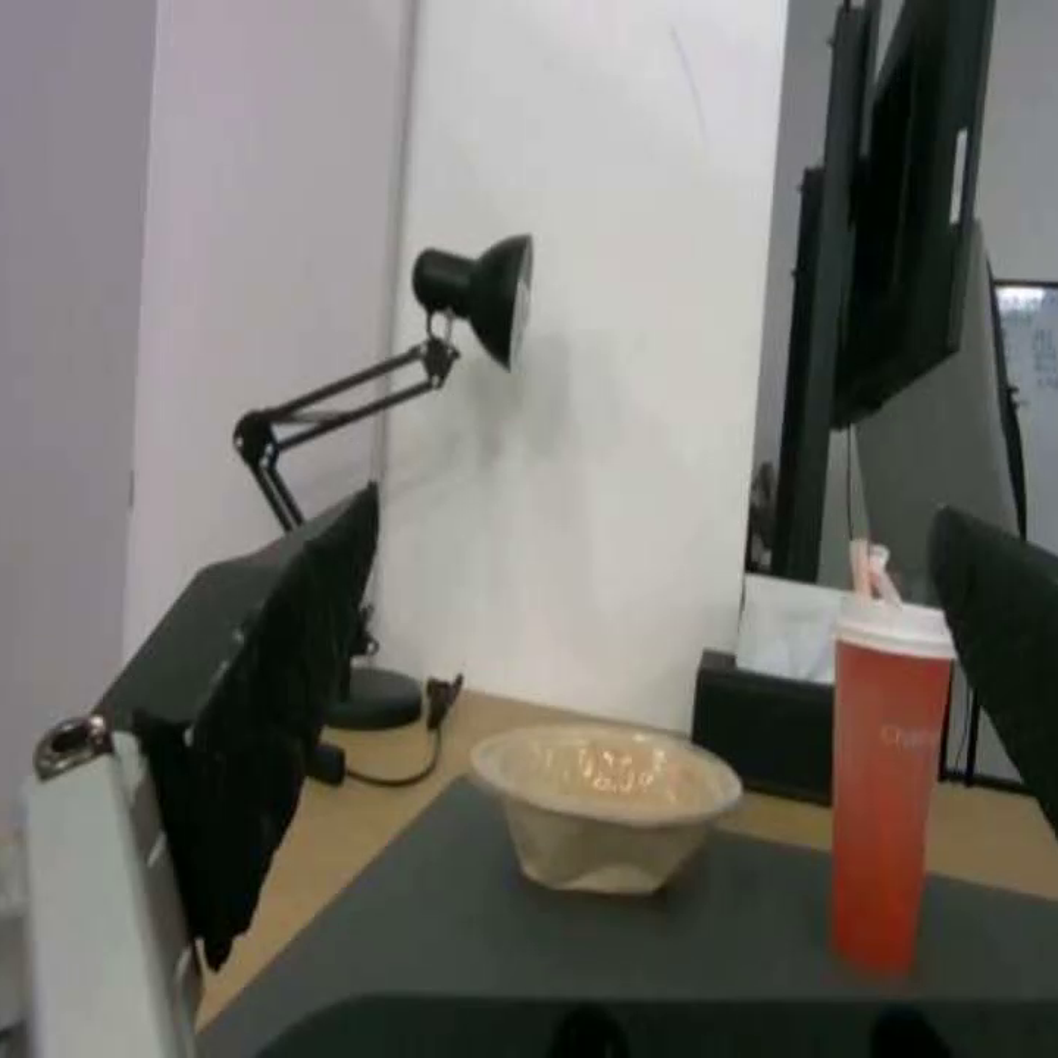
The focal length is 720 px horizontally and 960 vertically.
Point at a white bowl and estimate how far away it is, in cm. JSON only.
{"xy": [623, 835], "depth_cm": 51.6}
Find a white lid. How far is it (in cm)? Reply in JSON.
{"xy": [869, 622], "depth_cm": 48.7}
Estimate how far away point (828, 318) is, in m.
1.049
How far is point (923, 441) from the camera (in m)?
1.961
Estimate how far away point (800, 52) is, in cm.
292.4
